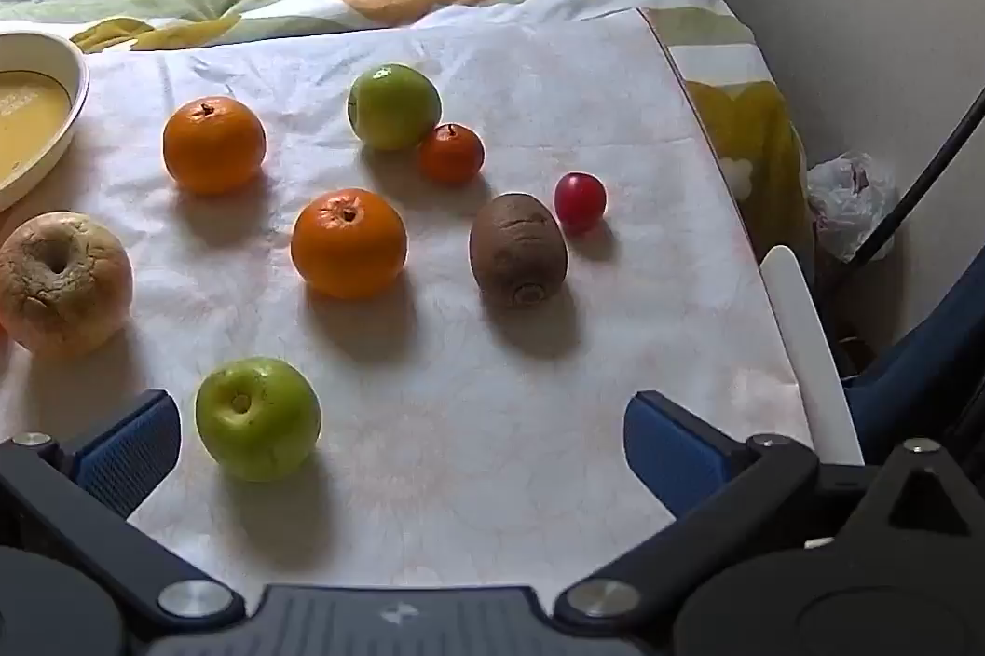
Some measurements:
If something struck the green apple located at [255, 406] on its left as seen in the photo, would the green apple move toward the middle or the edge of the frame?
the middle

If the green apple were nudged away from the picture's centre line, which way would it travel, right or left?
left

